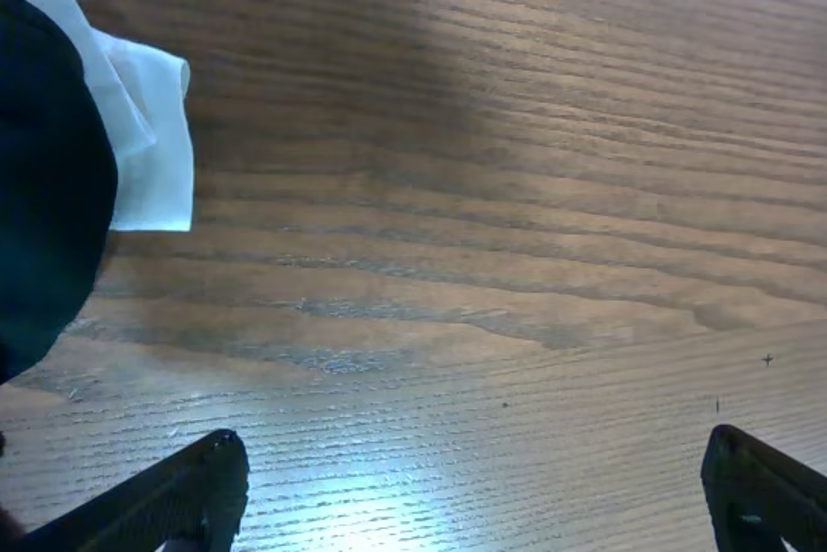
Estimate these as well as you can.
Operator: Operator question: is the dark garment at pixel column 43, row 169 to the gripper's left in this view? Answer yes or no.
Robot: Yes
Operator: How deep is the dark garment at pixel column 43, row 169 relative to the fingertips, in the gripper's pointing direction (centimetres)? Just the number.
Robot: 4.0
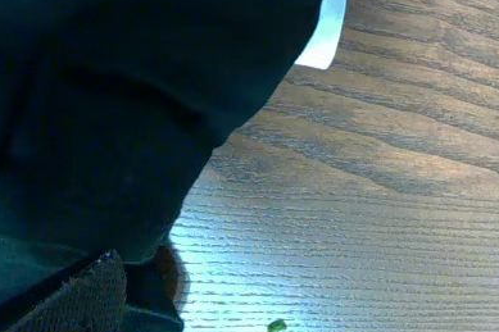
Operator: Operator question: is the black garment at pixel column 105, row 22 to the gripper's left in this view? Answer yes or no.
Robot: Yes
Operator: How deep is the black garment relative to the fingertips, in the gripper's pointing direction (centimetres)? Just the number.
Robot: 4.9
